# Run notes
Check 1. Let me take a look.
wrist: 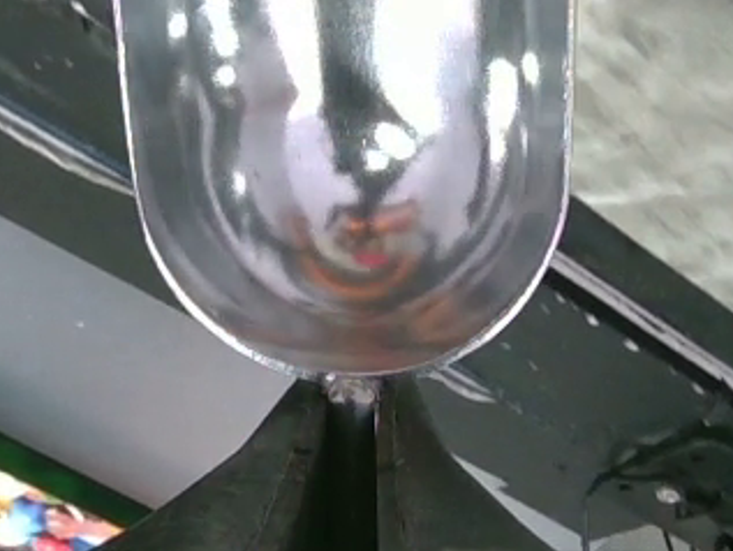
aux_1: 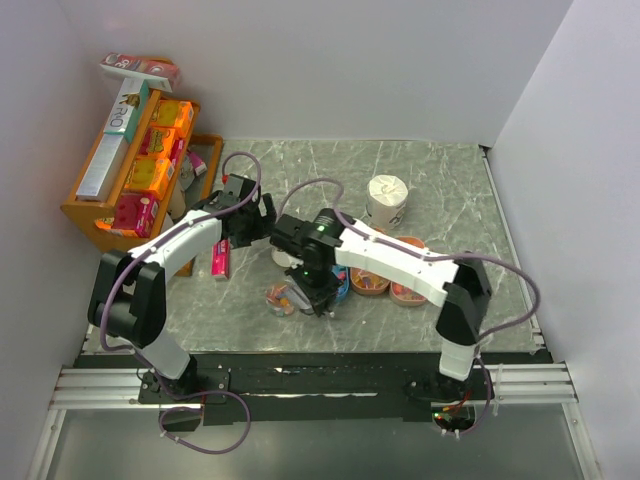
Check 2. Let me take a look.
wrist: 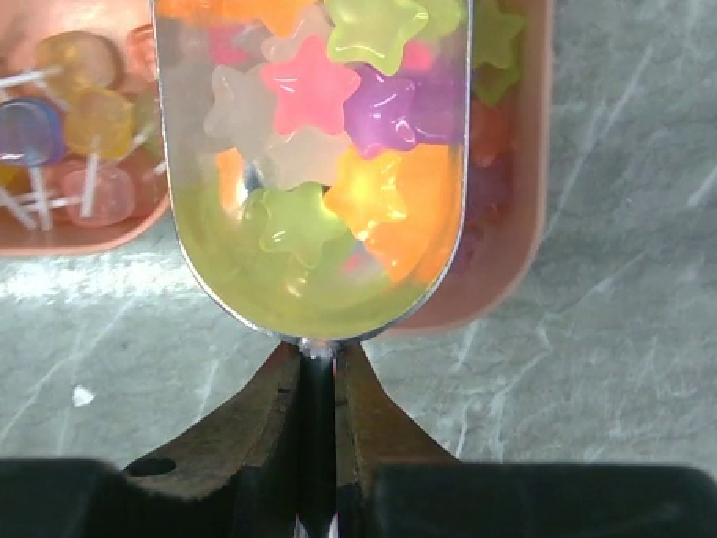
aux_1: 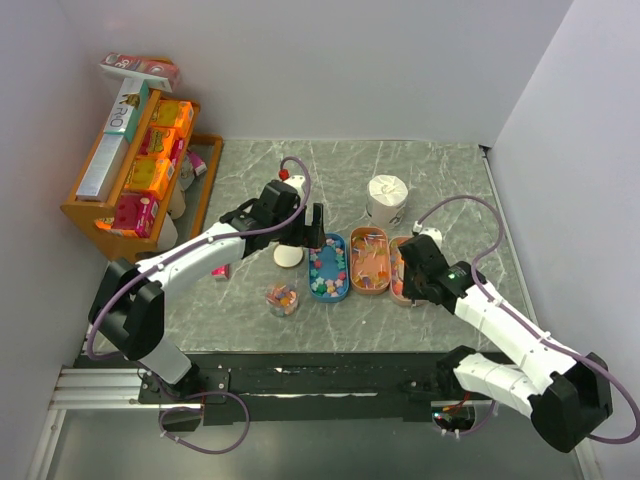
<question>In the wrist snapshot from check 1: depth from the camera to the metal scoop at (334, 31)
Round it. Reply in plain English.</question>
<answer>The scene depth at the metal scoop at (334, 31) is 0.12 meters.</answer>
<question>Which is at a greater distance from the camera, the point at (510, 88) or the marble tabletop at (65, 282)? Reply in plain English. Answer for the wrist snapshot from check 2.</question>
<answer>In terms of distance to the camera, between the point at (510, 88) and the marble tabletop at (65, 282) the larger belongs to the marble tabletop at (65, 282).</answer>
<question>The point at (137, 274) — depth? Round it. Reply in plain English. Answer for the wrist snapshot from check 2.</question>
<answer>The distance from the camera to the point at (137, 274) is 0.23 meters.</answer>
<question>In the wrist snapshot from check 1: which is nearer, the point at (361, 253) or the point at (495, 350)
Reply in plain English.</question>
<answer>Comparing the point at (361, 253) with the point at (495, 350), the nearer to the camera is the point at (361, 253).</answer>
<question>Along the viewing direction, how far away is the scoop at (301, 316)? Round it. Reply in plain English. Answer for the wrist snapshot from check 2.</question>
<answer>The distance between the lens and the scoop at (301, 316) is 0.12 meters.</answer>
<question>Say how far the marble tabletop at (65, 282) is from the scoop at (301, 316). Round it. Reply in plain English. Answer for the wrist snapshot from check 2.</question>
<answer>The estimated distance from the scoop at (301, 316) to the marble tabletop at (65, 282) is 0.15 meters.</answer>
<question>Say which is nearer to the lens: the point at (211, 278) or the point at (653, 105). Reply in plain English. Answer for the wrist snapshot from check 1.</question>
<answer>Weighing the point at (211, 278) against the point at (653, 105) for camera distance, the nearer is the point at (211, 278).</answer>
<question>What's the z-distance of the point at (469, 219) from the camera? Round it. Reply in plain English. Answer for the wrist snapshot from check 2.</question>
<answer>In camera coordinates, the point at (469, 219) has a depth of 0.21 meters.</answer>
